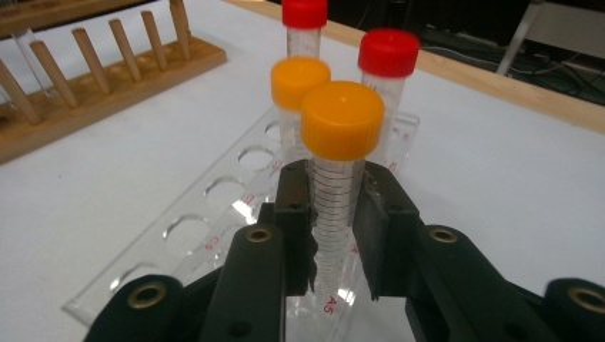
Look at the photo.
- viewer distance to the orange cap at [343, 106] (m): 0.063
- the orange cap at [343, 106] physical width (m): 0.016
